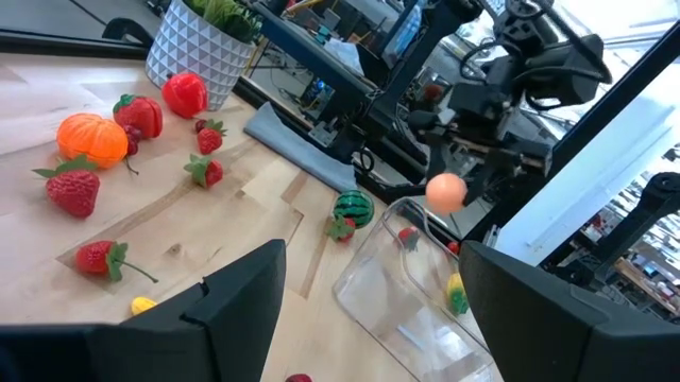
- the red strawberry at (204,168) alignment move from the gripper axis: left by 143 mm, down by 33 mm
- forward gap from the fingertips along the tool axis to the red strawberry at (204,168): 220 mm
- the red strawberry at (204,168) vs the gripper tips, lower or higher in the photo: higher
